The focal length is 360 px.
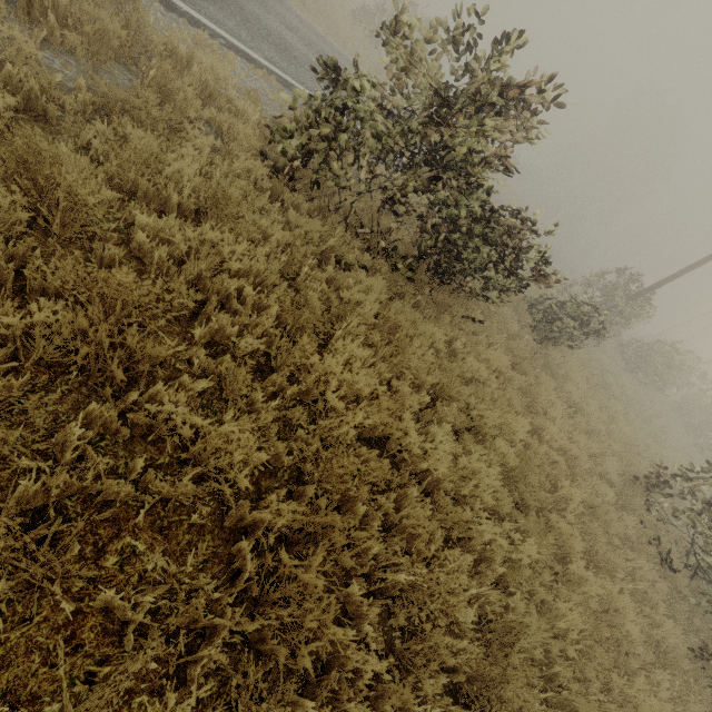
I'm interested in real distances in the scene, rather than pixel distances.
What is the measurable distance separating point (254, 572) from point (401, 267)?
4861 millimetres

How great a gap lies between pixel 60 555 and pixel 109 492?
1.26 feet

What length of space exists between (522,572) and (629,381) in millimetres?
18961

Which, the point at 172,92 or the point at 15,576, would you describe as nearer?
the point at 15,576

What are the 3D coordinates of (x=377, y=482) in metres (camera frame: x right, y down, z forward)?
(0.22, 1.29, 3.65)

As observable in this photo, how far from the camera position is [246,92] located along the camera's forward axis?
21.6ft

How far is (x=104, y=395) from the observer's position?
265 centimetres

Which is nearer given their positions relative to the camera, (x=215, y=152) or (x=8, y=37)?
(x=8, y=37)

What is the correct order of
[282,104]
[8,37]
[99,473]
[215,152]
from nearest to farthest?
[99,473] < [8,37] < [215,152] < [282,104]

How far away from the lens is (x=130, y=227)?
137 inches

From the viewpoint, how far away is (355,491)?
134 inches

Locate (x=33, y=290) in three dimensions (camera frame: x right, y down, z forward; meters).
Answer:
(-2.30, -0.47, 2.55)

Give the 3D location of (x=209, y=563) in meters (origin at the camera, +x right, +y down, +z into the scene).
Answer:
(-1.04, 1.48, 2.54)

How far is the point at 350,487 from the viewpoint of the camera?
10.5 ft

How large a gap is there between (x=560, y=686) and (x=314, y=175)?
7.40 m

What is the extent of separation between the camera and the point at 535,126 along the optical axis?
4.51 meters

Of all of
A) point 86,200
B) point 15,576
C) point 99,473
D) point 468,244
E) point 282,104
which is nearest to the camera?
point 15,576

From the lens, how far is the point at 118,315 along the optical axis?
2.75 meters

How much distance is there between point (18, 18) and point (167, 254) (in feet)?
10.4

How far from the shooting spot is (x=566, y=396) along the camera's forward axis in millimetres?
9789

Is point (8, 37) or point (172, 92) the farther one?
point (172, 92)

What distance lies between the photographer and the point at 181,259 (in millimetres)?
3816

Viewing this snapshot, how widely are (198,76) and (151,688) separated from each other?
675cm
